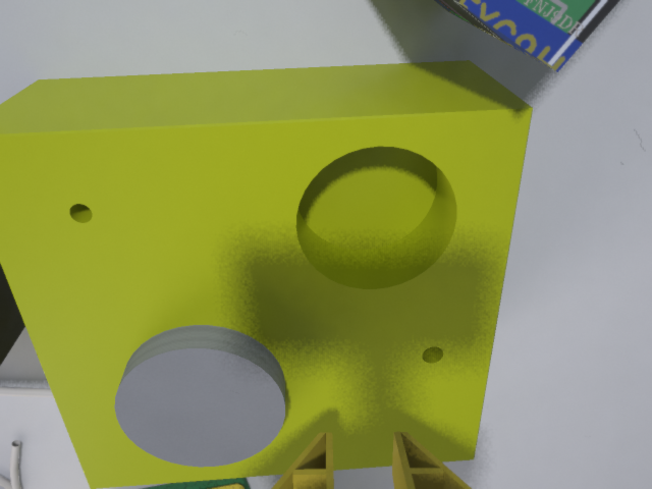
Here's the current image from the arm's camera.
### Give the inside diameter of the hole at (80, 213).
0.5 centimetres.

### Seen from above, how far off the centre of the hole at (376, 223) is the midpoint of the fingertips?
5.2 centimetres.

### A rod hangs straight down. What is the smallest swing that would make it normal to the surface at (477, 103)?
90°.

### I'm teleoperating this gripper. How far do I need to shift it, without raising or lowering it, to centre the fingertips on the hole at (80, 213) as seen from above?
8.9 centimetres.

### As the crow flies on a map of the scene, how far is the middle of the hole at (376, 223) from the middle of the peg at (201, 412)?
7.5 centimetres.

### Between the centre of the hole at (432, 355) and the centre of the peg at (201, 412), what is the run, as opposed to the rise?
7.1 centimetres.

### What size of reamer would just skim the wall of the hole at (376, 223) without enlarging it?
4.2 centimetres.

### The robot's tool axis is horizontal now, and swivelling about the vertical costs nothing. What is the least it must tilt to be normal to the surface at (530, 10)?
35°.

